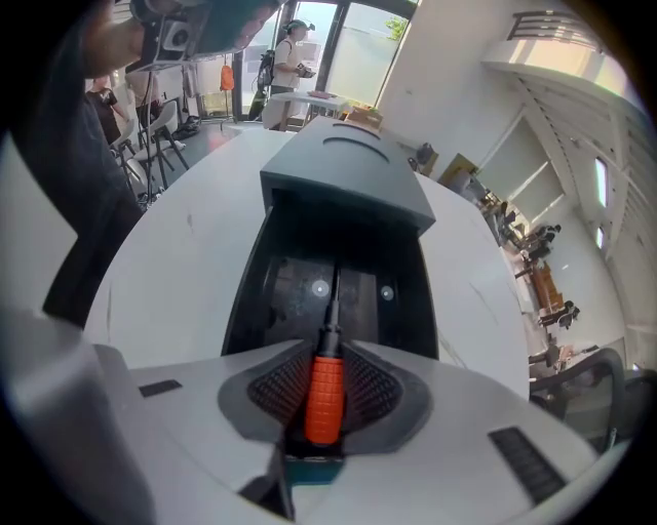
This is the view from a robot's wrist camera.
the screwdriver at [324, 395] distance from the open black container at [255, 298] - 0.087 m
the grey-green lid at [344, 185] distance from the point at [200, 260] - 0.159 m
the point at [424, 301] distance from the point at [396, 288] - 0.043 m
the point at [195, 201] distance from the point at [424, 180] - 0.468 m
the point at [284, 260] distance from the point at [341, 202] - 0.078 m
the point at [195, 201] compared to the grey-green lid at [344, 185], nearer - the grey-green lid at [344, 185]
